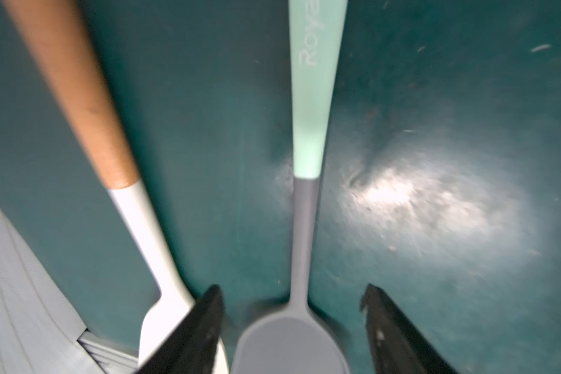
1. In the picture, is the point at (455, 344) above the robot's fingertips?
no
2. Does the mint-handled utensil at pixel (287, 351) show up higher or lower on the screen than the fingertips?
lower
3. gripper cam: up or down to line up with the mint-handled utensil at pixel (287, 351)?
down
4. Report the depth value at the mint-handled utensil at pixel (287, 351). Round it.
approx. 19 centimetres
